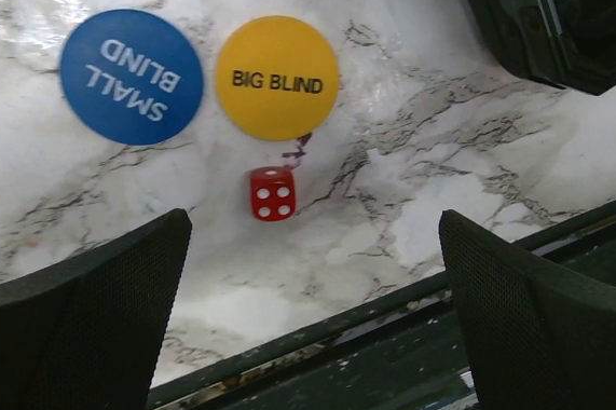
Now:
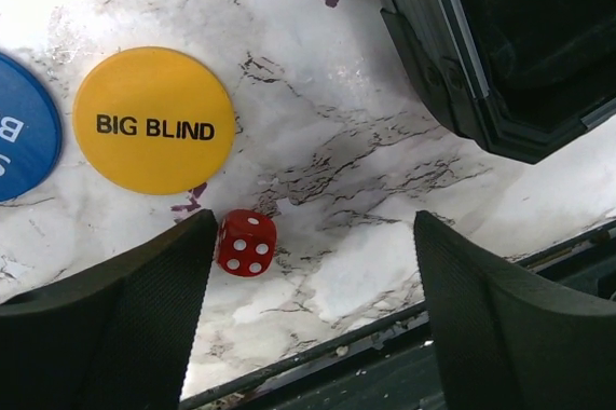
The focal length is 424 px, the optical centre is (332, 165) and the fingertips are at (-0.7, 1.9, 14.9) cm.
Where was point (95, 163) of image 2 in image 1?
[228, 112]
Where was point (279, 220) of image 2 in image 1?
[368, 168]
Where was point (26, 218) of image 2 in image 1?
[169, 160]
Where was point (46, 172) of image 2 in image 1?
[189, 119]
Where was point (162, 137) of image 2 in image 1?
[281, 90]
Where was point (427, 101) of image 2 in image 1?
[500, 56]
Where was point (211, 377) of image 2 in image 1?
[305, 316]
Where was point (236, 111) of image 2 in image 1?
[339, 70]
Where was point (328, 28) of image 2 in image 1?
[415, 0]
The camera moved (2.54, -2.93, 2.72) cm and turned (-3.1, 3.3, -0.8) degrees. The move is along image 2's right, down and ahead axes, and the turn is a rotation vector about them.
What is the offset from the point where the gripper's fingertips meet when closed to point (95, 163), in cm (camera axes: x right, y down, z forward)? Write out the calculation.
In image 1: (228, 112)
Lens distortion: small
With the camera's turn undone = (228, 112) rotated by (3.1, -3.3, 0.8) degrees = (202, 86)
Shift in x = 202 - 95 = 107 px
Pixels from centre = 202 - 332 = -130 px
Depth = (focal length × move right - pixels from centre × move ahead) / shift = (424 × 2.54 - (-130) × 2.72) / 107 = (1076.96 - (-353.6)) / 107 = 1430.56 / 107 = 13.4 cm
Right of the camera = (x - centre x) × depth / focal length = (95 - 332) × 13.4 / 424 = -7.5 cm
Down from the camera = (y - centre y) × depth / focal length = (163 - 165) × 13.4 / 424 = -0.1 cm
From the fingertips = (right, down, depth) - fingertips = (-7.5, -0.1, 13.4) - (-0.7, 1.9, 14.9) = (-6.8, -2.0, -1.5) cm
Is that point where the fingertips would close? no
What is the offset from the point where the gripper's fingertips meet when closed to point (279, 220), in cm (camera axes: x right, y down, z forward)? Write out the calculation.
In image 1: (368, 168)
Lens distortion: small
With the camera's turn undone = (368, 168) rotated by (3.1, -3.3, 0.8) degrees = (344, 145)
Shift in y = 145 - 220 = -75 px
Pixels from centre = 145 - 165 = -20 px
Depth = (focal length × move down - pixels from centre × move ahead) / shift = (424 × (-2.93) - (-20) × 2.72) / (-75) = (-1242.32 - (-54.4)) / (-75) = -1187.92 / (-75) = 15.8 cm
Right of the camera = (x - centre x) × depth / focal length = (279 - 332) × 15.8 / 424 = -2.0 cm
Down from the camera = (y - centre y) × depth / focal length = (220 - 165) × 15.8 / 424 = 2.0 cm
From the fingertips = (right, down, depth) - fingertips = (-2.0, 2.0, 15.8) - (-0.7, 1.9, 14.9) = (-1.3, 0.1, 0.9) cm
Is that point where the fingertips would close? maybe
